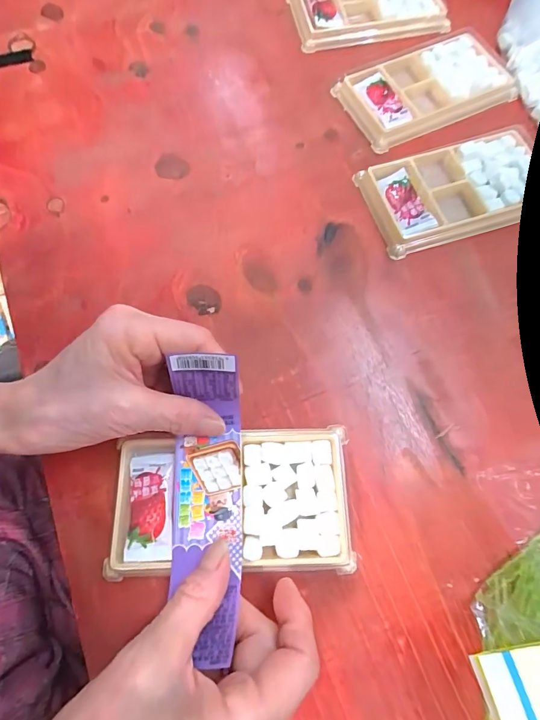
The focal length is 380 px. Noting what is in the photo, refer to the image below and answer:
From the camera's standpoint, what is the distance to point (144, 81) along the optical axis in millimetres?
342

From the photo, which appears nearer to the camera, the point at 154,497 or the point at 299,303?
the point at 154,497

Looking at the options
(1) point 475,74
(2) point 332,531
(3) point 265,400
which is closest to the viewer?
(2) point 332,531

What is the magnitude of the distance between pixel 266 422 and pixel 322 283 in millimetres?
107

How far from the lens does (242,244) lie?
286 millimetres

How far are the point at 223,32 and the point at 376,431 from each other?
393 millimetres

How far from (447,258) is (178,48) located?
1.029 ft

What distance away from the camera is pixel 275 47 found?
36.2 centimetres

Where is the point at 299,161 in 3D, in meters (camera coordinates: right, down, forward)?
(0.024, -0.161, 0.312)

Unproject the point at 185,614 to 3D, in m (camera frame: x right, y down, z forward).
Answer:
(-0.037, 0.112, 0.169)

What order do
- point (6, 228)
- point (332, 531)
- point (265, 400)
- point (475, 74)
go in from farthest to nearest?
1. point (475, 74)
2. point (6, 228)
3. point (265, 400)
4. point (332, 531)

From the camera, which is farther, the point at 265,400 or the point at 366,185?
the point at 366,185

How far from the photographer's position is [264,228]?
289 millimetres

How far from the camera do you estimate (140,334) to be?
0.609 feet

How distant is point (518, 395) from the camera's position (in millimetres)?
244

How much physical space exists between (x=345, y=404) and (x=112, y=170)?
0.856 feet

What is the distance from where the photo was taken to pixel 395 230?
0.28 metres

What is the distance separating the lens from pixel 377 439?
23.8 cm

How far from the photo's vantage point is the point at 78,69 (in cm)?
35.1

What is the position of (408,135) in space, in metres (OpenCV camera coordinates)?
(0.113, -0.182, 0.311)

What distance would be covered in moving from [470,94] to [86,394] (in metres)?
0.37

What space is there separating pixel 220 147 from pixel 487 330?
25.1 centimetres
